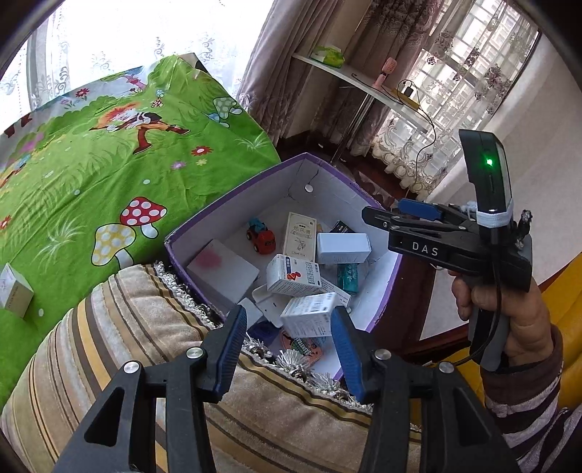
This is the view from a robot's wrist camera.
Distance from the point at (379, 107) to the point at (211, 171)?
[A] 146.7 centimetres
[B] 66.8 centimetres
[A] 146.7 centimetres
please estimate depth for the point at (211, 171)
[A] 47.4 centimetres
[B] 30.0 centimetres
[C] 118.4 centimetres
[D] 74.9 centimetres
[B] 30.0 centimetres
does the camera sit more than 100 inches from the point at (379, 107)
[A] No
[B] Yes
[A] No
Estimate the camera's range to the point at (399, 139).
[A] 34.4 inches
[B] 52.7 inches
[B] 52.7 inches
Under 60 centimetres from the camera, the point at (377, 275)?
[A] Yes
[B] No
[A] Yes
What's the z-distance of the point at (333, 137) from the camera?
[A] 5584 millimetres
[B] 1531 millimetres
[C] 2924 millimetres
[B] 1531 millimetres
